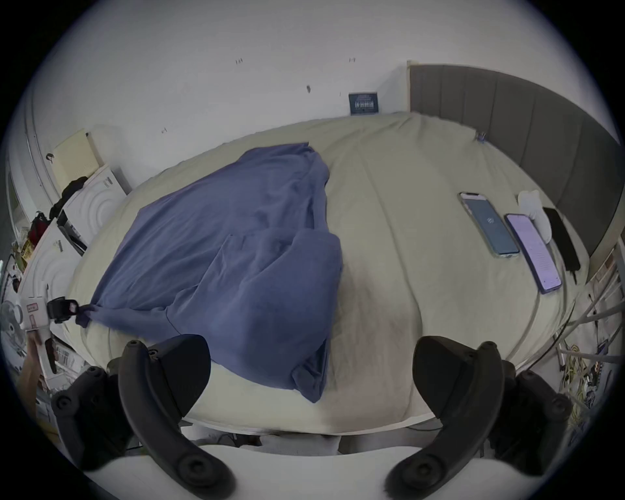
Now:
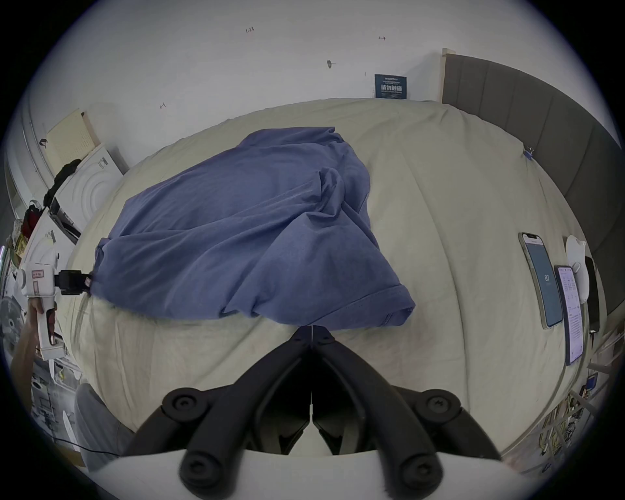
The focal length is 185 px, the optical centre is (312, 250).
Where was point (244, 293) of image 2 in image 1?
[245, 236]
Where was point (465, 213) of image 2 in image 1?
[403, 184]
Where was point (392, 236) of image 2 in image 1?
[342, 202]
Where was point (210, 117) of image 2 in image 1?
[207, 141]
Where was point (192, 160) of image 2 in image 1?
[198, 175]
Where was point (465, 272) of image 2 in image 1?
[398, 216]
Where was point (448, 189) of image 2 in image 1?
[391, 171]
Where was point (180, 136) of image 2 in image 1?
[181, 158]
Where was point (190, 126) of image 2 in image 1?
[190, 149]
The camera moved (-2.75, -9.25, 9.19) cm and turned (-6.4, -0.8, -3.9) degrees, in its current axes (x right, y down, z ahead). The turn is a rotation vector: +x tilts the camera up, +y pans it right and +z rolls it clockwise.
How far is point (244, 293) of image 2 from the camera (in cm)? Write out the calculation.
Same point in image 1: (245, 236)
Lens distortion: small
Corrected for the turn = (245, 236) rotated by (6.4, 0.8, 3.9) degrees = (249, 211)
Parallax in y = 211 - 293 = -82 px
Pixels from centre = 211 - 250 = -39 px
Depth = (focal length * move down - pixels from centre * move ahead) / parallax = (185 * (-9.25) - (-39) * 9.19) / (-82) = (-1711.25 - (-358.41)) / (-82) = -1352.84 / (-82) = 16.5 cm
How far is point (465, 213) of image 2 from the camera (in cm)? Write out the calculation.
Same point in image 1: (403, 184)
Lens distortion: too large to triangulate
Depth by eye ≈ 19.0 cm
